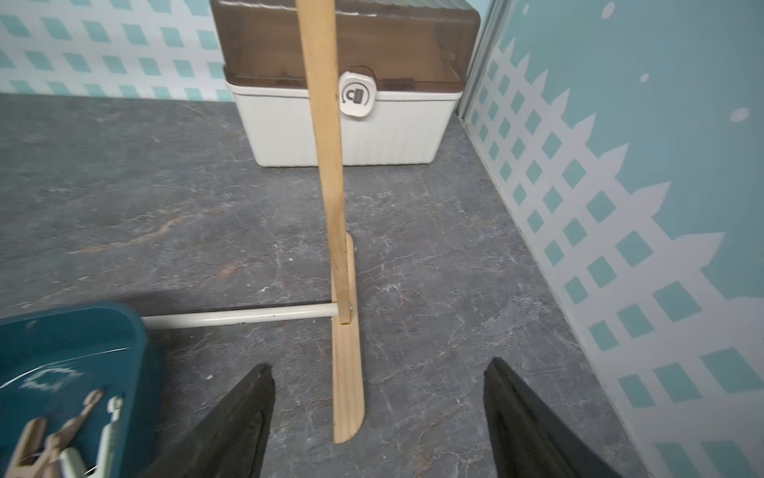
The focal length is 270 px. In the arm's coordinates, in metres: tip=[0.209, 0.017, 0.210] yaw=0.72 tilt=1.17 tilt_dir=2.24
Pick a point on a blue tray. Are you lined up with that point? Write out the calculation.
Blue tray: pixel (75, 351)
Where the gripper would land, going straight down: (354, 442)
Error right in the image: about -0.275 m
Error up in the image: about 0.061 m
Image right, in the arm's axes = (cos(yaw), sin(yaw)) = (cos(0.72), sin(0.72)) = (0.752, 0.659)
Image up, in the arm's axes = (-sin(yaw), cos(yaw)) = (-0.659, 0.752)
Move = error right * image right + error up * image up = -0.275 * (0.752, 0.659) + 0.061 * (-0.659, 0.752) = (-0.247, -0.135) m
Target = tip + move = (0.209, 0.017) + (-0.247, -0.135) = (-0.038, -0.118) m
Distance to move = sqrt((-0.247)^2 + (-0.135)^2) = 0.281 m
Lined up (within 0.02 m)? 0.281 >= 0.02, so no
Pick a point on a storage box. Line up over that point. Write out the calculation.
Storage box: pixel (407, 45)
Where the gripper would land, going straight down: (354, 442)
Error right in the image: about 0.038 m
Error up in the image: about 0.363 m
Image right, in the arm's axes = (cos(yaw), sin(yaw)) = (cos(0.72), sin(0.72)) = (0.752, 0.659)
Image up, in the arm's axes = (-sin(yaw), cos(yaw)) = (-0.659, 0.752)
Move = error right * image right + error up * image up = 0.038 * (0.752, 0.659) + 0.363 * (-0.659, 0.752) = (-0.211, 0.298) m
Target = tip + move = (0.209, 0.017) + (-0.211, 0.298) = (-0.002, 0.315) m
Distance to move = sqrt((-0.211)^2 + 0.298^2) = 0.365 m
Lined up already (within 0.02 m)? 0.365 >= 0.02, so no
